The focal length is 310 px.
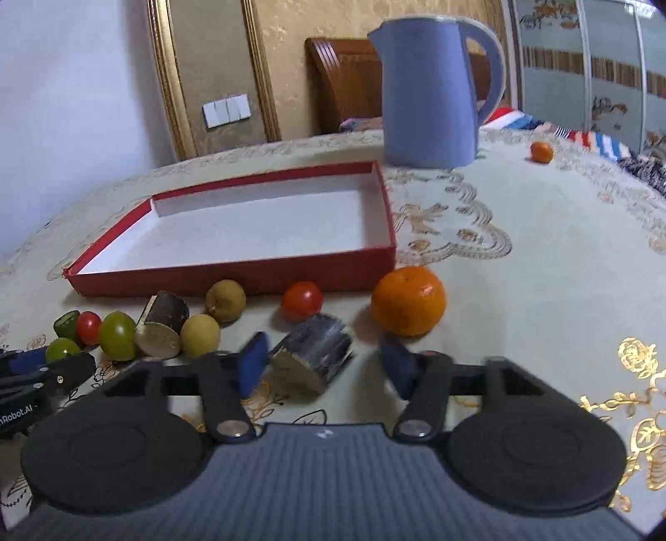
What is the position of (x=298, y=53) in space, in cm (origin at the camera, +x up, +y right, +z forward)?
(88.6, -10.9, 109.6)

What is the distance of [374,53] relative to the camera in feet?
4.051

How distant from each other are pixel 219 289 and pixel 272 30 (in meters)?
1.247

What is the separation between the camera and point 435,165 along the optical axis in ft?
1.346

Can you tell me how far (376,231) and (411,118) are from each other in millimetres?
227

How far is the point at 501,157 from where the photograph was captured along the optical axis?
43.3 cm

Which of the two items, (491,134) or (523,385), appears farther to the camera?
(491,134)

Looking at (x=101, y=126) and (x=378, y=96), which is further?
(x=378, y=96)

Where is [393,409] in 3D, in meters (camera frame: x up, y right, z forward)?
(-0.069, 0.033, 0.133)

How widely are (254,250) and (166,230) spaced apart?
0.527 ft

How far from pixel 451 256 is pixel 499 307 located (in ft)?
0.213

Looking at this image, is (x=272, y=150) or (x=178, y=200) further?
(x=272, y=150)

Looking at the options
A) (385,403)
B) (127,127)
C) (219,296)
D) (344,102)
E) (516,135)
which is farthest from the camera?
(344,102)

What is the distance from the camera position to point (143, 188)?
1.951 ft

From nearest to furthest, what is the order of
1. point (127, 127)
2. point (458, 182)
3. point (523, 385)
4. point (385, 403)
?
point (523, 385)
point (385, 403)
point (458, 182)
point (127, 127)

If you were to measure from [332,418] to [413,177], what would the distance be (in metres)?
0.332

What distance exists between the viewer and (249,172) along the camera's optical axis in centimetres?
51.1

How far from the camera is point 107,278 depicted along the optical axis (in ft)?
0.748

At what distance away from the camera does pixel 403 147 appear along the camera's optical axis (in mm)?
422

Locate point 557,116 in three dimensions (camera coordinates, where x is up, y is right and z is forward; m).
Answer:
(1.570, 2.496, 2.330)

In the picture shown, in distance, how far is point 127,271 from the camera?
0.219 metres

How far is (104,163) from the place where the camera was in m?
0.855

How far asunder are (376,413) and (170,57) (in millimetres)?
1131
